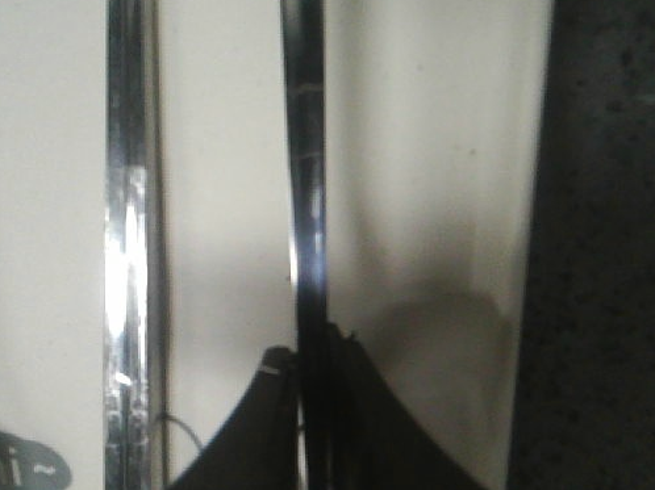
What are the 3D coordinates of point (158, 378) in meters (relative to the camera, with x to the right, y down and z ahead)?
(-0.038, 0.030, 0.144)

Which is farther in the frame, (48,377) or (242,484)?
(48,377)

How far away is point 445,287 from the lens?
4.92 inches

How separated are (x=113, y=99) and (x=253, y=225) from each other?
3.9 cm

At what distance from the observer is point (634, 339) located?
120mm

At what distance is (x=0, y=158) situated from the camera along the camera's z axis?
0.14 meters

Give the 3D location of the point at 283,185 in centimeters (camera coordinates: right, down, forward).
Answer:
(-0.9, -1.2, 12.9)

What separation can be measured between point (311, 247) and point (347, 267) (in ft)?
0.04

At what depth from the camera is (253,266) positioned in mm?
134

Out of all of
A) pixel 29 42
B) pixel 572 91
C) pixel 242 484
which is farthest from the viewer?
pixel 29 42

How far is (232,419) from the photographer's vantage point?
88 millimetres

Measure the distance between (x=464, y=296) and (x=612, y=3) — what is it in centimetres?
5.7

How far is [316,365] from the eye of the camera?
0.12 m

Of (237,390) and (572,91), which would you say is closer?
(572,91)

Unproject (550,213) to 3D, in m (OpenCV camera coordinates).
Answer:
(0.040, -0.006, 0.119)

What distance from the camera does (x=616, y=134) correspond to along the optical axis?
11.4 centimetres

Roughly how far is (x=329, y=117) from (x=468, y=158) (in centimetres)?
2.7

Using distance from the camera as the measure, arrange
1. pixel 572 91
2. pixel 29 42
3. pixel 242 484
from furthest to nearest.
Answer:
pixel 29 42, pixel 572 91, pixel 242 484

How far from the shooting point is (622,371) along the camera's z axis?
122 mm

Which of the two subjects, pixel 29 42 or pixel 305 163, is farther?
pixel 29 42

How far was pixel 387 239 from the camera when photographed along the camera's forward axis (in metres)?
0.13

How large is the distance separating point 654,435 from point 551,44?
0.240 feet
